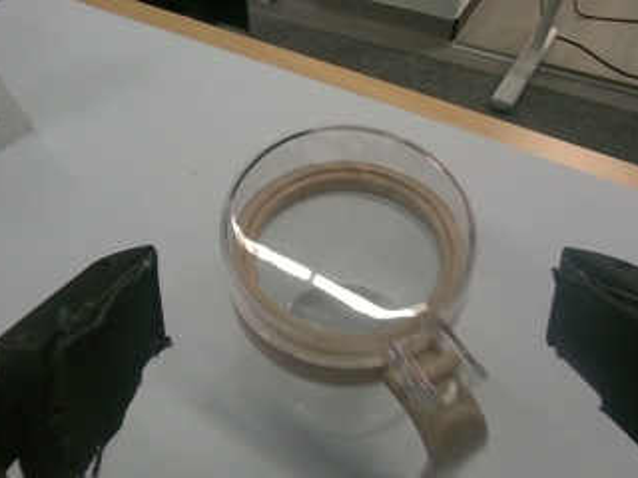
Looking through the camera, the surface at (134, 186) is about 29 cm away.
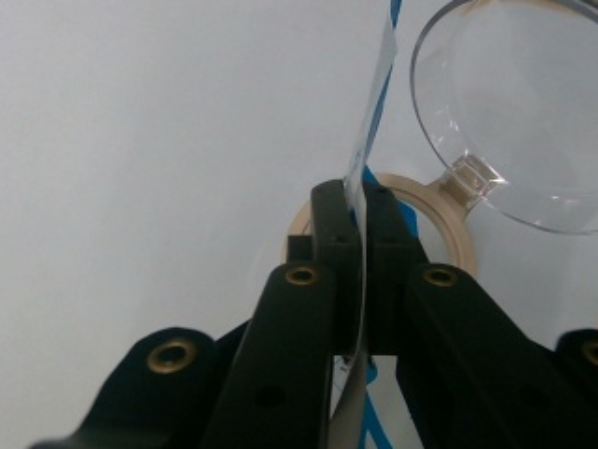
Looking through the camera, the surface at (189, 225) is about 28 cm away.
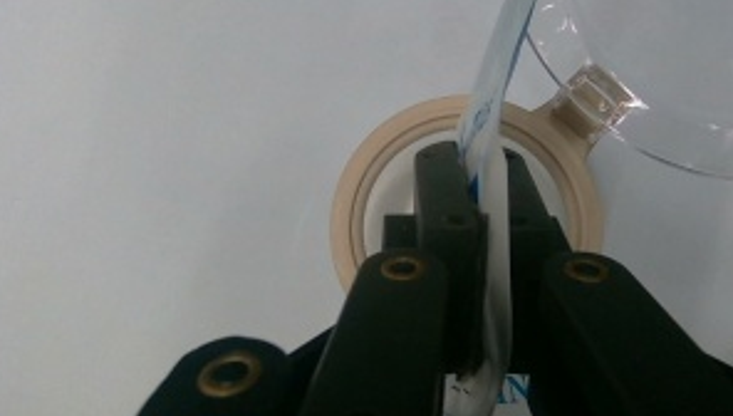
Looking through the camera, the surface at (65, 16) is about 29 cm away.
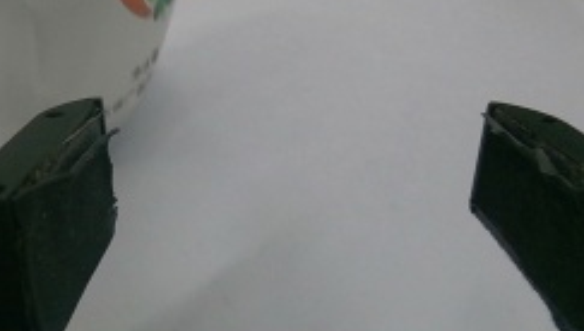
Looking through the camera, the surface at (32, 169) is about 7 cm away.
